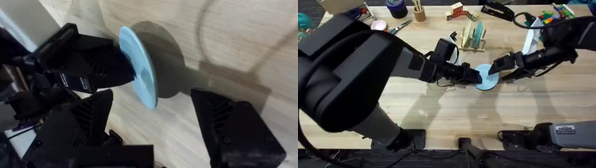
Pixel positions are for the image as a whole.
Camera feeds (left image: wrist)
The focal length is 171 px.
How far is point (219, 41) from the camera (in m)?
0.169
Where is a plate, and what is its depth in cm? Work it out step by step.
Position in the image: (140, 70)
Opposite edges: (126, 27), (153, 108)
Apparent size = sqrt((153 - 126)^2 + (108 - 27)^2) = 85 px
True size ≈ 10.3 cm
Depth = focal length * true size / apparent size = 171 * 10.3 / 85 = 20.7 cm
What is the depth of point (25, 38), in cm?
21.3
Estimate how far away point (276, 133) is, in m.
0.170
